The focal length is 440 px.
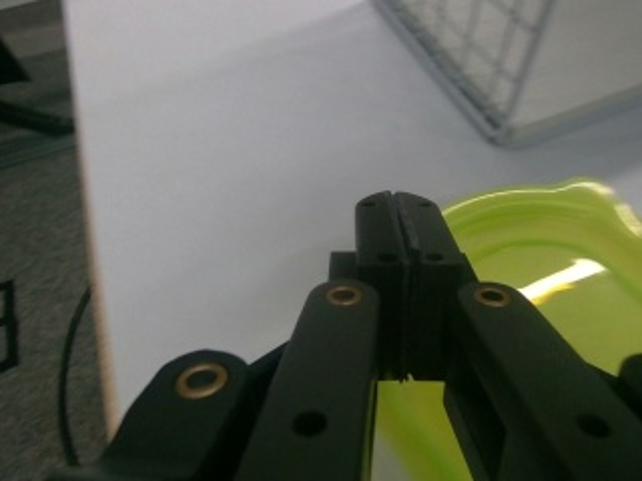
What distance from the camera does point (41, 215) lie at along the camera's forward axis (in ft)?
3.375

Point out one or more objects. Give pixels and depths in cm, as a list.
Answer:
- bowl [590,301]: 17.2 cm

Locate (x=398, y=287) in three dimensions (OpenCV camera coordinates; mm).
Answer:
(15, 9, 83)

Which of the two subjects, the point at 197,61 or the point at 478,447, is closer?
the point at 478,447

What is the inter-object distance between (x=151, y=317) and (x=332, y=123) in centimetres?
13.2

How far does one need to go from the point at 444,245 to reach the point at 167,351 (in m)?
0.130

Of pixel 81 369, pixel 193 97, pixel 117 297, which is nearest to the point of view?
pixel 117 297

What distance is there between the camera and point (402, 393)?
0.520 feet

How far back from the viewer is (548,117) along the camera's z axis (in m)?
0.208

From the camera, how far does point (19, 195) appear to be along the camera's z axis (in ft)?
3.496

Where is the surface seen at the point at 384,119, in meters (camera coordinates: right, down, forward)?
(0.035, -0.066, 0.235)

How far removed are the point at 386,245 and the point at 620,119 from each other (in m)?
0.215

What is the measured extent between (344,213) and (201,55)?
149mm

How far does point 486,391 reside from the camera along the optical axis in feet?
0.204

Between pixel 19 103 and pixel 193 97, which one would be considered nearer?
pixel 193 97

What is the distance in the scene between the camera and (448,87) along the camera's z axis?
0.241 meters

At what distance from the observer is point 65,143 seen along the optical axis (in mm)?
1144

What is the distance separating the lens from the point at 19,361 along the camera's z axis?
85.5cm
